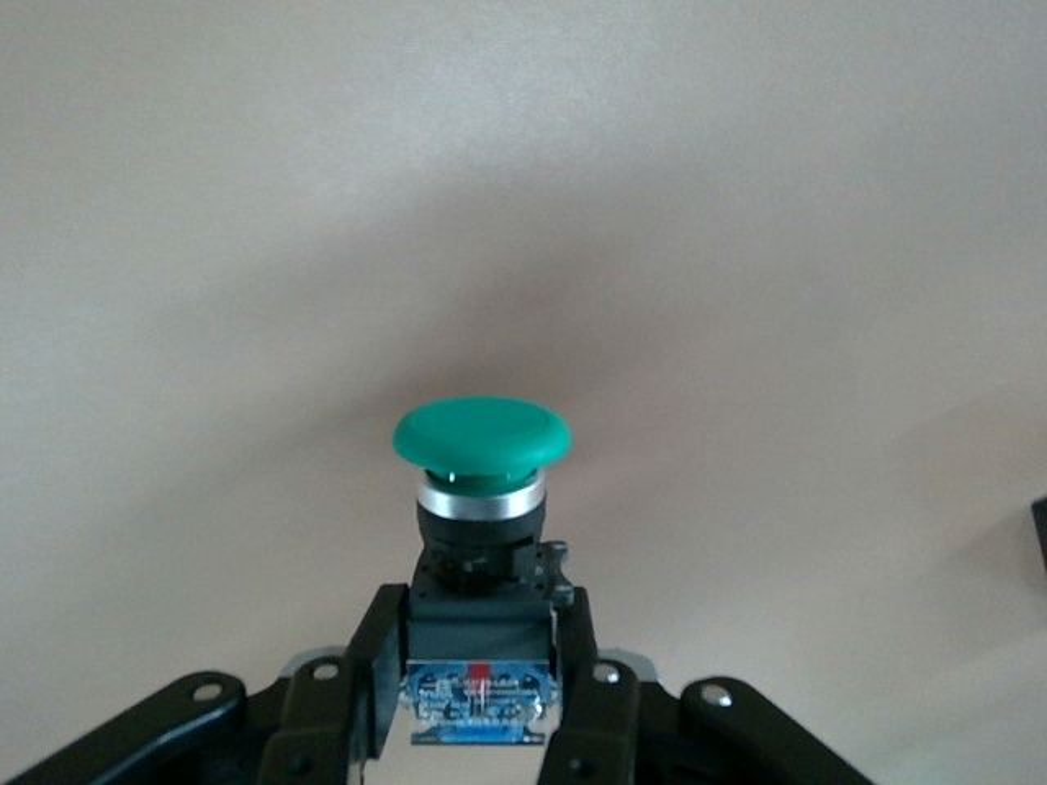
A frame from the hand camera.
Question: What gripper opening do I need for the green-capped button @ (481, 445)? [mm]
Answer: 39

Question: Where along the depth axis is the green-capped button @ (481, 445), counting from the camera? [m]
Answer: 0.136

